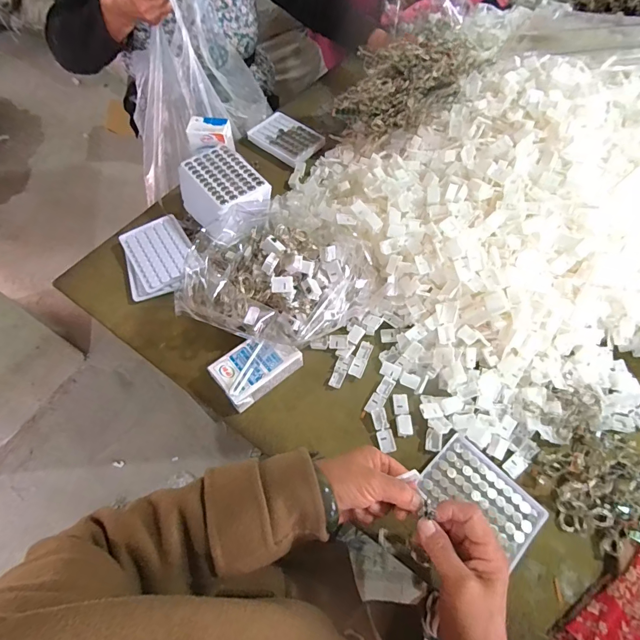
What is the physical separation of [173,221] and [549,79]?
63.4 cm

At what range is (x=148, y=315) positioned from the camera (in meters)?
0.563

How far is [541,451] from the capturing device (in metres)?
0.474

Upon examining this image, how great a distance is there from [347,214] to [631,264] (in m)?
0.394

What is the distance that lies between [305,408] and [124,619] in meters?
0.315

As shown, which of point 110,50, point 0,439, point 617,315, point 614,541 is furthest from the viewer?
point 0,439

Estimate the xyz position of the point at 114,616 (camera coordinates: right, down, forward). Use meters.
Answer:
(-0.109, 0.157, 0.200)

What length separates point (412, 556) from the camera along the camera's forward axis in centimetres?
36.3

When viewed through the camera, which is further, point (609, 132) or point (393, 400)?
point (609, 132)

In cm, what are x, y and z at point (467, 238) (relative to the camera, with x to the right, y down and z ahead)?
(18.9, -10.4, 48.3)

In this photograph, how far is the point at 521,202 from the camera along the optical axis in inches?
19.88

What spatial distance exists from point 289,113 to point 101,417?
3.261 ft

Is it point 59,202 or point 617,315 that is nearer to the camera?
point 617,315

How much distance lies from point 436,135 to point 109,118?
162.2 centimetres

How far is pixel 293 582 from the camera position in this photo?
17.36 inches

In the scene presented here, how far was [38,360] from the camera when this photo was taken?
1072 millimetres

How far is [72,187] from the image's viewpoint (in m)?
1.562

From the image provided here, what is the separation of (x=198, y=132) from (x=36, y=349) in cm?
83.4

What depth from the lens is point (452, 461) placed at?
457mm

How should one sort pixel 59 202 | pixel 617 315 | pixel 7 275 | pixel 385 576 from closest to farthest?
pixel 617 315
pixel 385 576
pixel 7 275
pixel 59 202

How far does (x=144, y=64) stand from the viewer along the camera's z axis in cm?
76.2

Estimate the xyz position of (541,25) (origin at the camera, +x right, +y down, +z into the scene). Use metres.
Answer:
(0.463, -0.614, 0.788)
